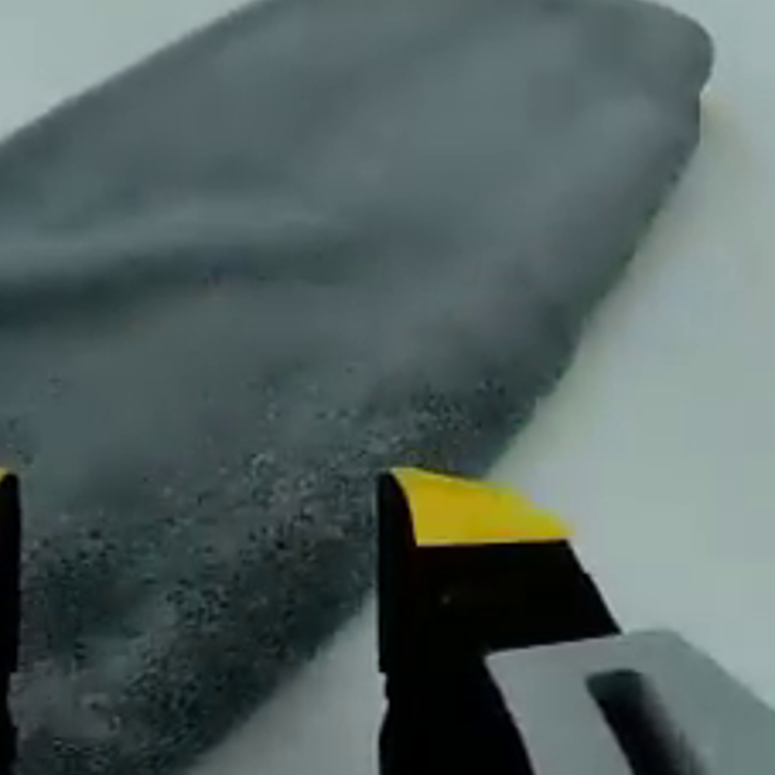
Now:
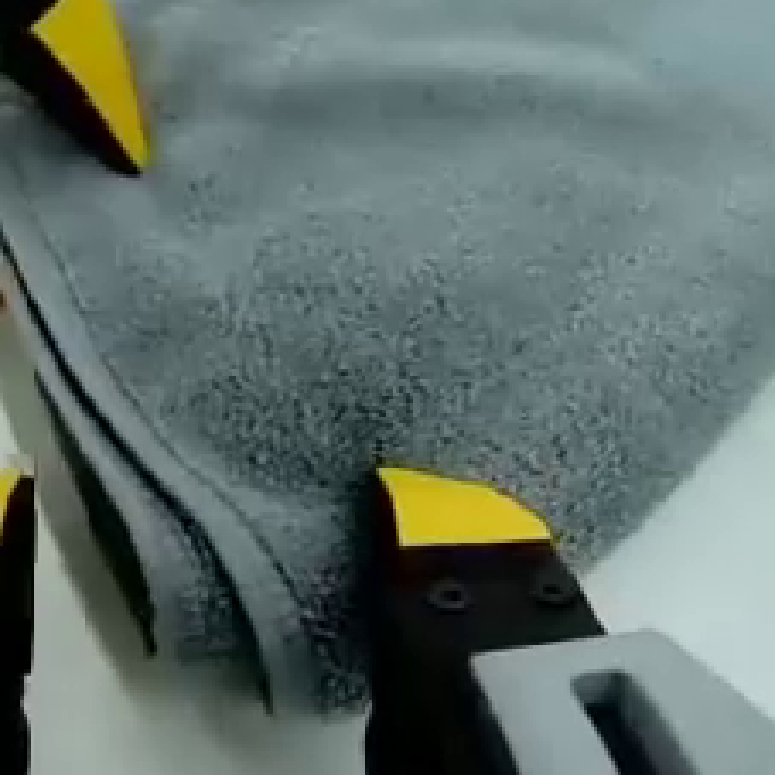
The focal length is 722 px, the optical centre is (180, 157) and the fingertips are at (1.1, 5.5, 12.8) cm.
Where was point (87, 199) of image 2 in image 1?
out of view
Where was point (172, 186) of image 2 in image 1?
out of view
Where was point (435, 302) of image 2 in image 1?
[121, 479]
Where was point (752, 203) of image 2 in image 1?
[469, 307]
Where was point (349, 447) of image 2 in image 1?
[54, 608]
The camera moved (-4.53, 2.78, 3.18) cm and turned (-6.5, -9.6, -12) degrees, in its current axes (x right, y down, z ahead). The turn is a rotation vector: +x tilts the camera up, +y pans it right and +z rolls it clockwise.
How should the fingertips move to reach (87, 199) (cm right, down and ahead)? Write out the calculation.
In image 1: out of view, so can't triangulate
Depth: about 16.4 cm
Right of the camera = (x - centre x) * depth / focal length = (87 - 180) * 16.4 / 722 = -2.1 cm
Down from the camera = (y - centre y) * depth / focal length = (199 - 157) * 16.4 / 722 = 1.0 cm
From the fingertips = (right, down, depth) - fingertips = (-2.1, 1.0, 16.4) - (1.1, 5.5, 12.8) = (-3.2, -4.5, 3.6) cm
Between the fingers? no
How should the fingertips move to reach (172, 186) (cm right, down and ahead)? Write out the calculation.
In image 1: out of view, so can't triangulate
Depth: about 16.5 cm
Right of the camera = (x - centre x) * depth / focal length = (172 - 180) * 16.5 / 722 = -0.2 cm
Down from the camera = (y - centre y) * depth / focal length = (186 - 157) * 16.5 / 722 = 0.7 cm
From the fingertips = (right, down, depth) - fingertips = (-0.2, 0.7, 16.5) - (1.1, 5.5, 12.8) = (-1.3, -4.8, 3.7) cm
Between the fingers? no
